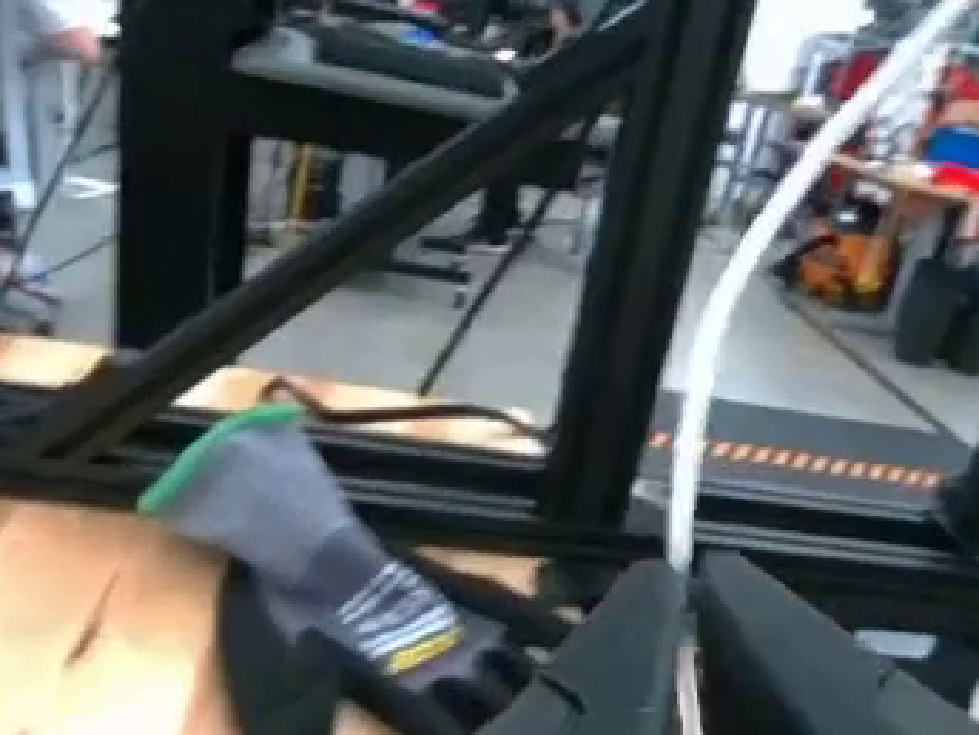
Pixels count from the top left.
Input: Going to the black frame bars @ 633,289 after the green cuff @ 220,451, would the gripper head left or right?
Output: Right.
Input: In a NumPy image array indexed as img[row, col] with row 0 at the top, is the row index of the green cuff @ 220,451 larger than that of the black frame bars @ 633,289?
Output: Yes.
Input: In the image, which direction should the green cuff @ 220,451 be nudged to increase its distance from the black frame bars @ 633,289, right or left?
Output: Left.
